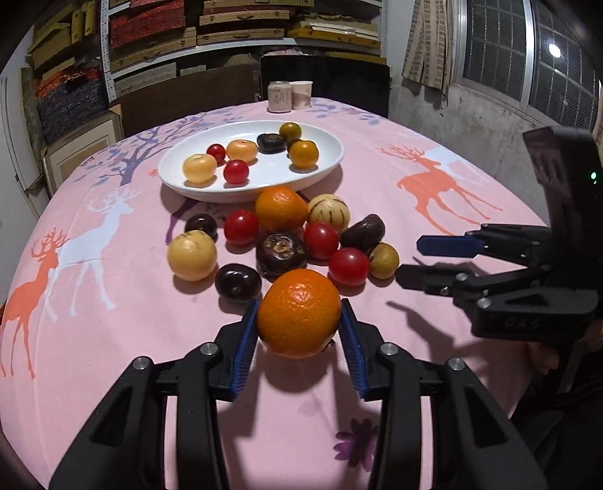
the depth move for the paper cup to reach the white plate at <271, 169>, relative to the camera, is closer
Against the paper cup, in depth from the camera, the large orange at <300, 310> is closer.
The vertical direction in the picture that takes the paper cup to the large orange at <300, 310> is down.
